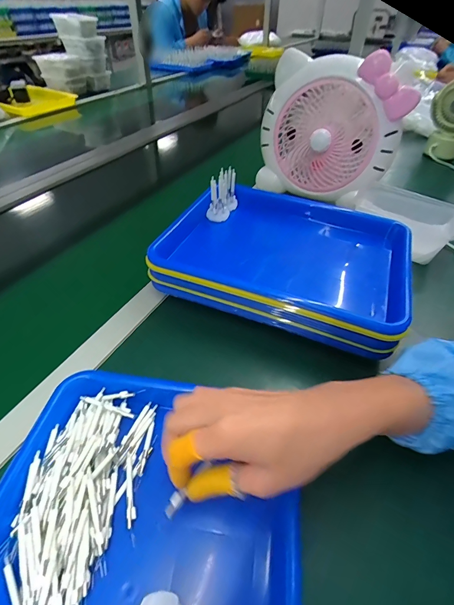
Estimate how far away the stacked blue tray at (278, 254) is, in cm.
48.6
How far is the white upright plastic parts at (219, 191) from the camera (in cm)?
52.5
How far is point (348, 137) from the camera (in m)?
0.55
